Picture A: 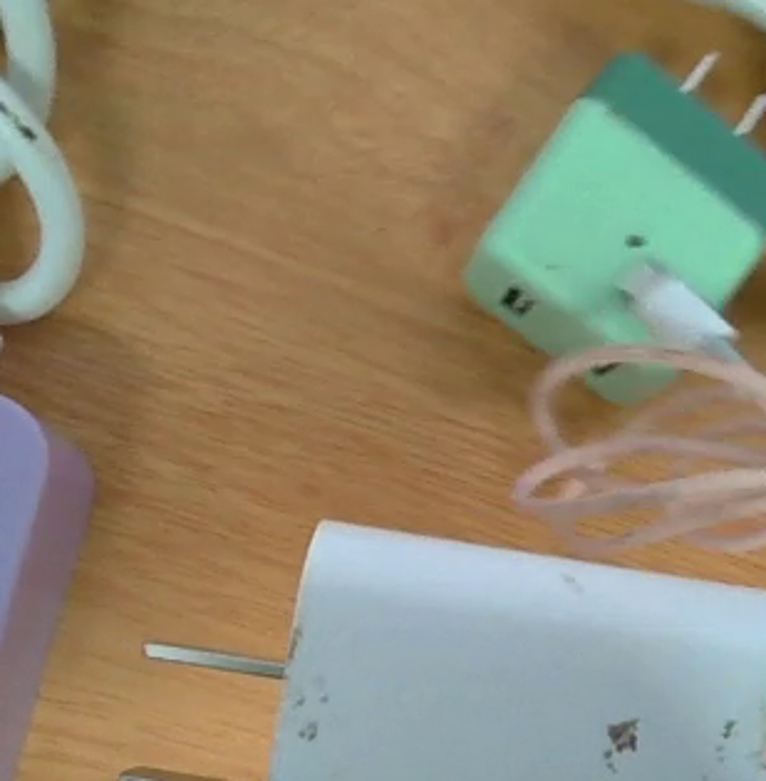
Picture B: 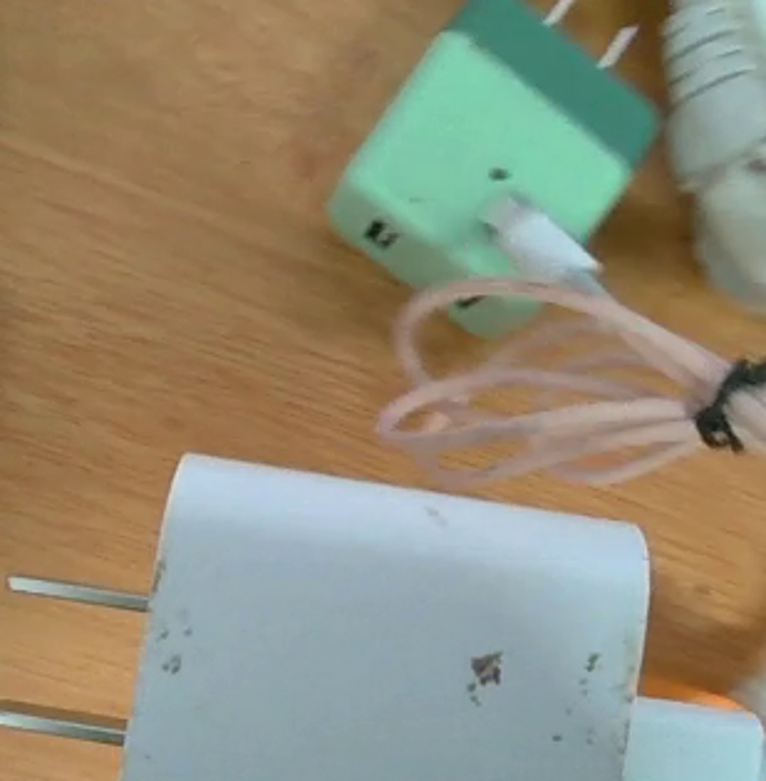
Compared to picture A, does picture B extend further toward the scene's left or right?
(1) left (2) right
(2)

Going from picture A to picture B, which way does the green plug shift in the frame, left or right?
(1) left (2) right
(1)

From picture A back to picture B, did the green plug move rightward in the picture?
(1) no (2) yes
(1)

